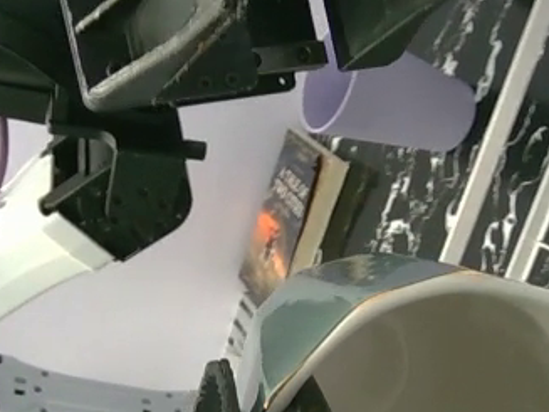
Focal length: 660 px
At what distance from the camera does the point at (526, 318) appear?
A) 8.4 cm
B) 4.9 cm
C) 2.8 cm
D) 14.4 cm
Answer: D
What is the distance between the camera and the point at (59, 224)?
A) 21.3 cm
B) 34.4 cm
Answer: B
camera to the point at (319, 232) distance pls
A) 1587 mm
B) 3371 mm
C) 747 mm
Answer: C
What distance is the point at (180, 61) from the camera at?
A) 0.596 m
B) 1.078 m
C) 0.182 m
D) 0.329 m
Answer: C
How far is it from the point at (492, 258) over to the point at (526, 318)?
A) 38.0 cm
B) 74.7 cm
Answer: A
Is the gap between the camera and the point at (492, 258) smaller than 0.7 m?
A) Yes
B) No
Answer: A
